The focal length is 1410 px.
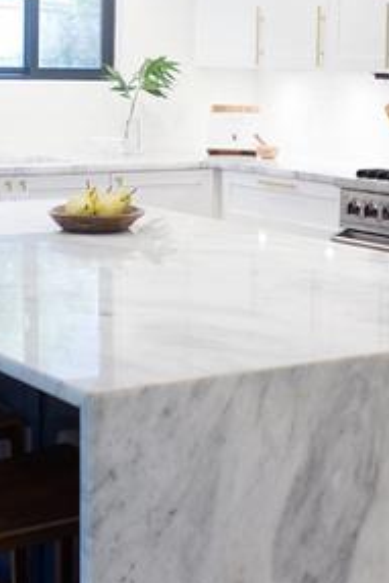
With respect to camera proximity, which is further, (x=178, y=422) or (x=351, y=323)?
(x=351, y=323)

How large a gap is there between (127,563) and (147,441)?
186mm

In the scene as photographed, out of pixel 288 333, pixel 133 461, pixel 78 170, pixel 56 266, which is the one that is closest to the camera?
pixel 133 461

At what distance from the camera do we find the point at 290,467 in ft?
7.55

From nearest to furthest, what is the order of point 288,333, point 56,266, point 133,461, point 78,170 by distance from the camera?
point 133,461
point 288,333
point 56,266
point 78,170

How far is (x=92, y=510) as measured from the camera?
2.09 meters

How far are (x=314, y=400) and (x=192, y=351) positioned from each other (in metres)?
0.22

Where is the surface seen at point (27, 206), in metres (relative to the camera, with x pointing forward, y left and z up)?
(4.37, 0.52, 0.26)

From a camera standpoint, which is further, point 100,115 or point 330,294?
point 100,115

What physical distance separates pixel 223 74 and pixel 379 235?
1.89m

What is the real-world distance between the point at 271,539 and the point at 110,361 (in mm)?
388

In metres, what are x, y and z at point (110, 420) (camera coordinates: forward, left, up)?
(2.07, 0.12, -0.19)

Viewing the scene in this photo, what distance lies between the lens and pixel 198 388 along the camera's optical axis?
2.17 metres

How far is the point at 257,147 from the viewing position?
6.74m

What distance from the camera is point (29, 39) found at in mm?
6677

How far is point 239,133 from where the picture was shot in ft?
22.4

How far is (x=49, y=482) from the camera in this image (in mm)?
2646

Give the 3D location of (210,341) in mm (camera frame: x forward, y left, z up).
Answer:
(2421, -28, -84)

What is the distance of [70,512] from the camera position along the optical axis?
2512mm

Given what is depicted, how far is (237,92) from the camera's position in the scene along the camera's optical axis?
7.22 meters

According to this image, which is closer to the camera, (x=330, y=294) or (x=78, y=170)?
(x=330, y=294)

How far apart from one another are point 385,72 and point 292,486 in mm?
3750
